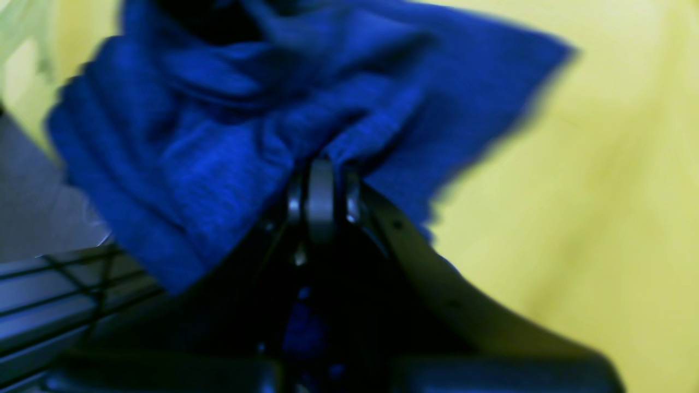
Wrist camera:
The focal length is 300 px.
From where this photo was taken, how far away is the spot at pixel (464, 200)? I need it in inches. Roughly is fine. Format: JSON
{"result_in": 6}
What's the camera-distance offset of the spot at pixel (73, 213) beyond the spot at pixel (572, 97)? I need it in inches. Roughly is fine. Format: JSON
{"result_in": 37}
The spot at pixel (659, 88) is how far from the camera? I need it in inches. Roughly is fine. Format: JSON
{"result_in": 5}
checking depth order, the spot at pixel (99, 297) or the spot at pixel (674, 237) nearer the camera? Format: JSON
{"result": "spot at pixel (674, 237)"}
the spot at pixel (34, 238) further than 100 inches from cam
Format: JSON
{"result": false}
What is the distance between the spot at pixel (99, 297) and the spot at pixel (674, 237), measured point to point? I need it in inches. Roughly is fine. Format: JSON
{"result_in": 13}
